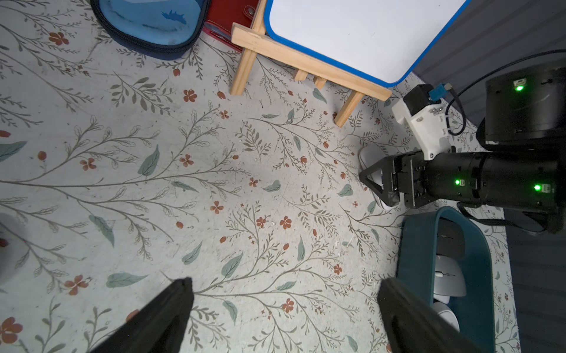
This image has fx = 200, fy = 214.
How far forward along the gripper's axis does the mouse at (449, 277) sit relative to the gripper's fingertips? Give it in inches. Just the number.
5.8
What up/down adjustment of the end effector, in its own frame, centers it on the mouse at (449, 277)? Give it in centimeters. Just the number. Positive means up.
-18.5
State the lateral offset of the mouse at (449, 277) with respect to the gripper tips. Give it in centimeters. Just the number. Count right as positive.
+26.1
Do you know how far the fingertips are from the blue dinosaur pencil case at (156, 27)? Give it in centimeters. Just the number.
27.1
